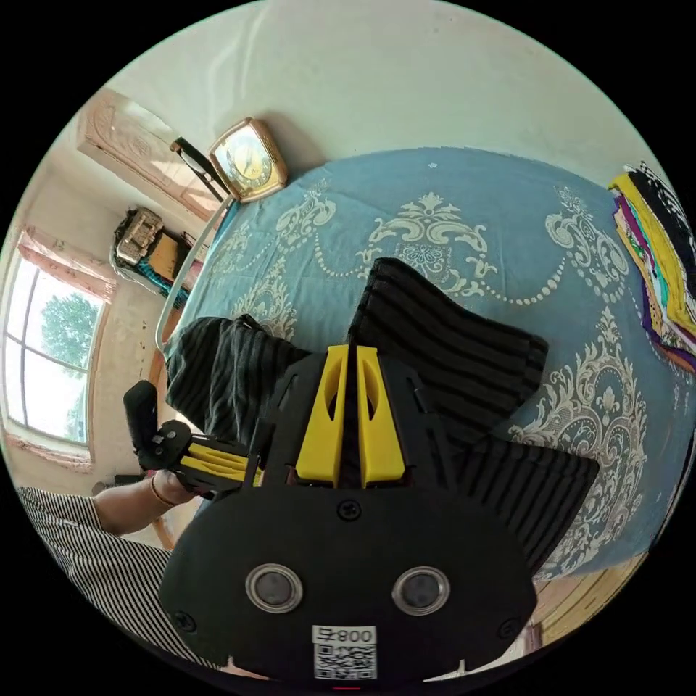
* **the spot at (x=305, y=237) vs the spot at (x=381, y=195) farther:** the spot at (x=305, y=237)
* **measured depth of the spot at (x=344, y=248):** 46.4 centimeters
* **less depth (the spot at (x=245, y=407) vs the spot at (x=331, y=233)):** the spot at (x=245, y=407)
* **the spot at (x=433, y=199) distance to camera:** 39.1 centimeters
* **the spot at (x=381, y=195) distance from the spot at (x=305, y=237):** 25.1 centimeters
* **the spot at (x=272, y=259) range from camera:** 57.8 centimeters
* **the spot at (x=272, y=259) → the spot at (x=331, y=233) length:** 21.6 centimeters
